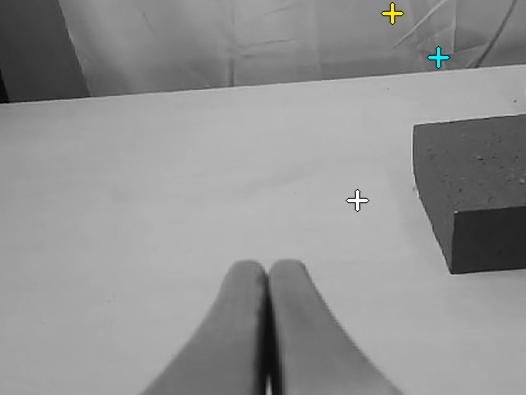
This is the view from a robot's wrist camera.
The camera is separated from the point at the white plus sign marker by 47.5 centimeters.
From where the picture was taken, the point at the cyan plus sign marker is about 70.2 centimeters away.
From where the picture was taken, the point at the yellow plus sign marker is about 67.6 centimeters away.
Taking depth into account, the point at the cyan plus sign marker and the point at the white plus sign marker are 31.0 centimeters apart.
